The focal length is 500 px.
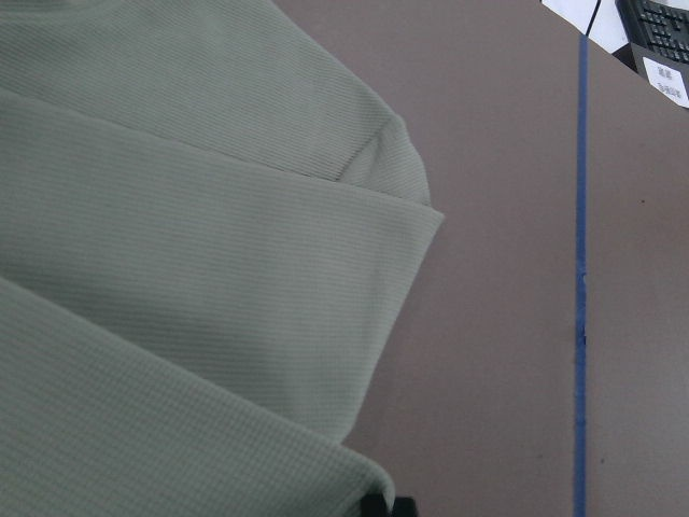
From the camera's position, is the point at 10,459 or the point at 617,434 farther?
the point at 617,434

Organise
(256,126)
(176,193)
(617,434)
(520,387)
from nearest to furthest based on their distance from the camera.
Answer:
(176,193) < (256,126) < (520,387) < (617,434)

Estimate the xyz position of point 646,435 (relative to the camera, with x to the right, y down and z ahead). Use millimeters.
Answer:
(204, 121, 337)

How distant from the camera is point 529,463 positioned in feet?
0.92

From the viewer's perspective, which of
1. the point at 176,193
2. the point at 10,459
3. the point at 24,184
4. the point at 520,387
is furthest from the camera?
the point at 520,387

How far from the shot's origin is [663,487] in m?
0.33

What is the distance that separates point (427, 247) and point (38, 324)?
0.20 meters

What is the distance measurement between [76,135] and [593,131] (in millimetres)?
371

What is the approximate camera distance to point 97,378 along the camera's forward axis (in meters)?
0.14

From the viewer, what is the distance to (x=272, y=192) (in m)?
0.24

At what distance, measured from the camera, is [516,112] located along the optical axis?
35.7cm

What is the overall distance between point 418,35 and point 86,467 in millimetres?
304

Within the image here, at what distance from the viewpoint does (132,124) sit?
219 mm

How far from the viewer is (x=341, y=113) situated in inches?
10.96

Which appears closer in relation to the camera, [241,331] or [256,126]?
[241,331]

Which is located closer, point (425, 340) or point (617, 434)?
point (425, 340)

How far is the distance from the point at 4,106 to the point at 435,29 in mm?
259

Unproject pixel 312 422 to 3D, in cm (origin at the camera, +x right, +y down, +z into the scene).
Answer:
(-1.5, 7.5, 22.4)

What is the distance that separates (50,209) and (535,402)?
0.887 ft

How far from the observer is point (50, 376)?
0.14m

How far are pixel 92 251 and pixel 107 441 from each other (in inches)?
3.38

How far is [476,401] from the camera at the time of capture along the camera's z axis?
0.27 metres

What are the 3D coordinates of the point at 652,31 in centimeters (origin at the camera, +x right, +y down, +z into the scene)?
(43.9, -32.2, 70.7)
